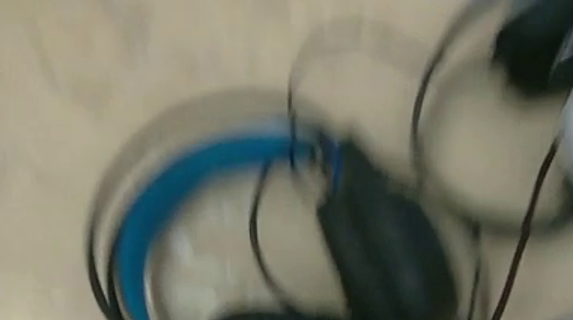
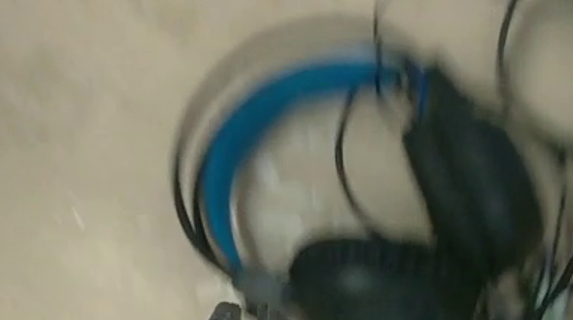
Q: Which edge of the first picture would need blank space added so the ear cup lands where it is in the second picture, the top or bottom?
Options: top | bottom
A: bottom
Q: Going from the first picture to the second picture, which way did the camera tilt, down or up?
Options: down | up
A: down
